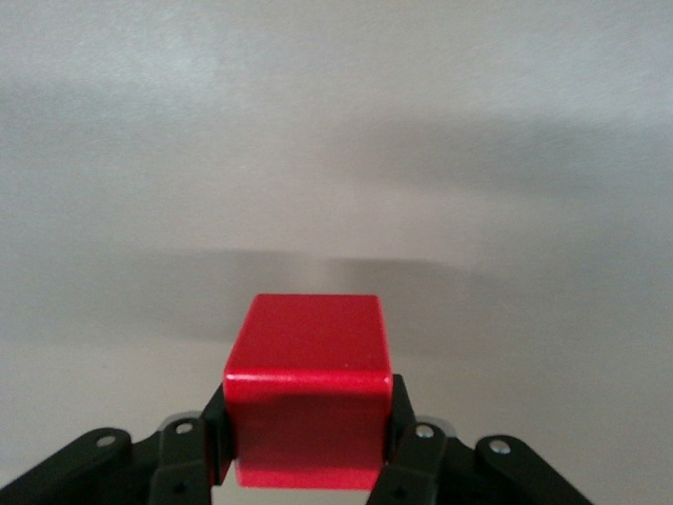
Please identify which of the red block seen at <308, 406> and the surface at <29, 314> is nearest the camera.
Going with the red block seen at <308, 406>.
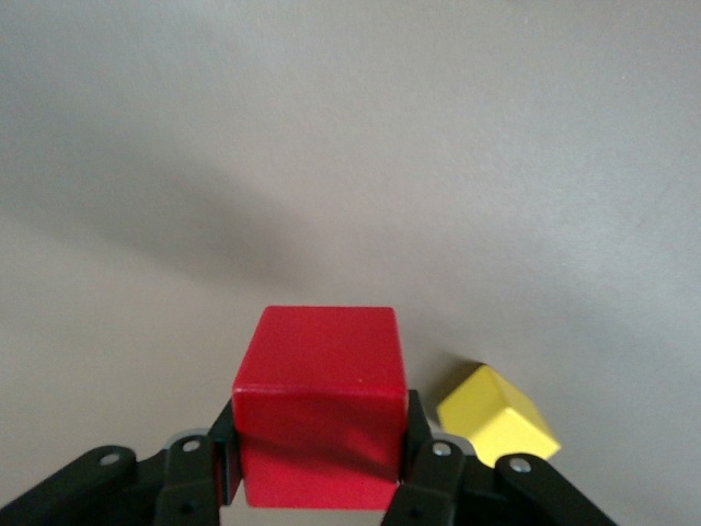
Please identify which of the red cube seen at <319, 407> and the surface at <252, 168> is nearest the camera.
Going with the red cube seen at <319, 407>.
